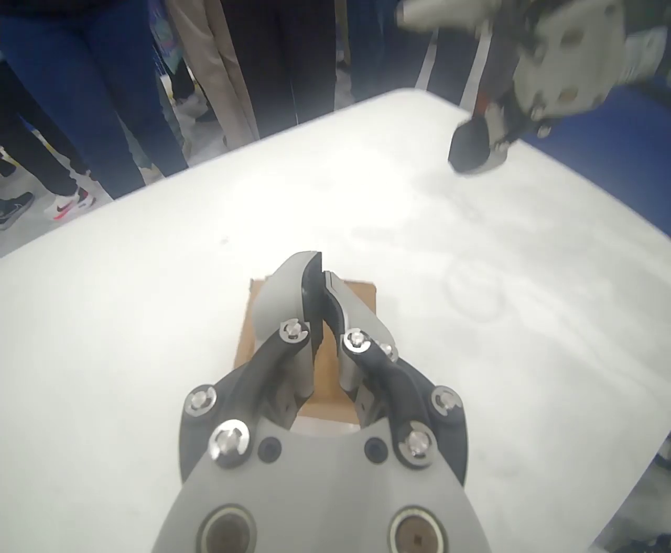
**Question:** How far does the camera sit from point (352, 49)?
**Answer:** I'd estimate 50.7 inches.

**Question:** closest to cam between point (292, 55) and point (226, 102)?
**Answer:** I'd say point (292, 55).

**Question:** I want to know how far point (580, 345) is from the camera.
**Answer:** About 8.6 inches.

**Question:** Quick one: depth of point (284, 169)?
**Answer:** It's roughly 15.1 inches from the lens.

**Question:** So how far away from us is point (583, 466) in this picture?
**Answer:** I'd estimate 6.8 inches.

